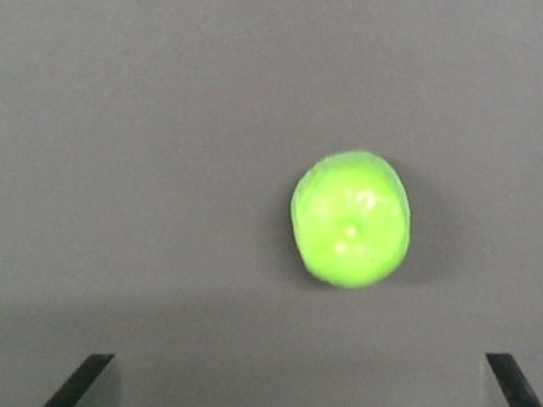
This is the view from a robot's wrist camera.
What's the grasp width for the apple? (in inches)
About 2.6 in
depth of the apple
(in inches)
About 12.8 in
